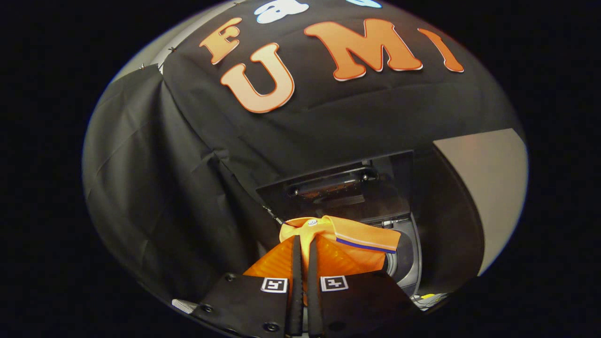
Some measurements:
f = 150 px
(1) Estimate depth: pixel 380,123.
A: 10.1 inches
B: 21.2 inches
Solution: B
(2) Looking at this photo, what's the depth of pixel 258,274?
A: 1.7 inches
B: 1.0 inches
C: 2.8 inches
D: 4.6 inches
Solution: C
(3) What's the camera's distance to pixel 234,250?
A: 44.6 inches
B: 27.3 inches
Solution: B
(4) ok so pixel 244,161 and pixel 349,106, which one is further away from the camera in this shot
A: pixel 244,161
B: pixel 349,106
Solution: A
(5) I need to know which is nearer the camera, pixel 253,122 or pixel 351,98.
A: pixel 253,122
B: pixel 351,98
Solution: B
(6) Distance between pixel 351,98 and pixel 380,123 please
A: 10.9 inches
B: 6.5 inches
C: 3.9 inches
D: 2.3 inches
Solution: B
